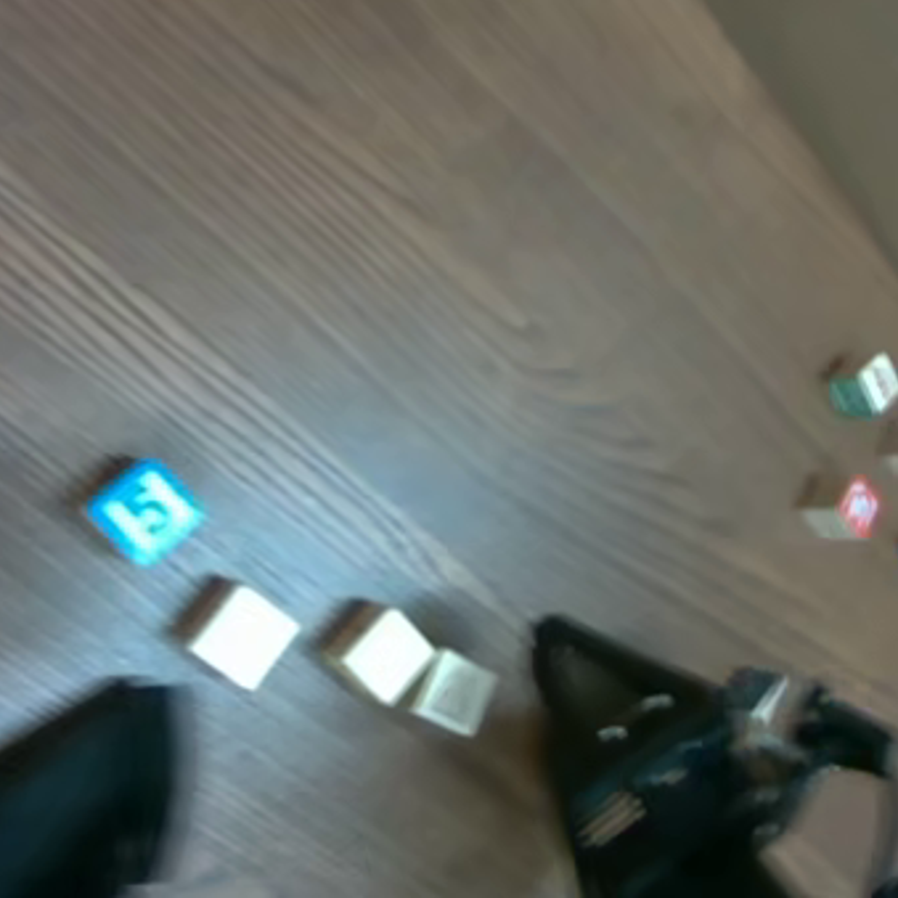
The sideways direction that takes the gripper toward the blue cube at (147, 515) is left.
The correct sideways move for the gripper to line up with the wooden cube at (377, 650) is to the left.
Toward the wooden cube at (377, 650), the blue cube at (147, 515) must move in the image in this vertical direction: down.
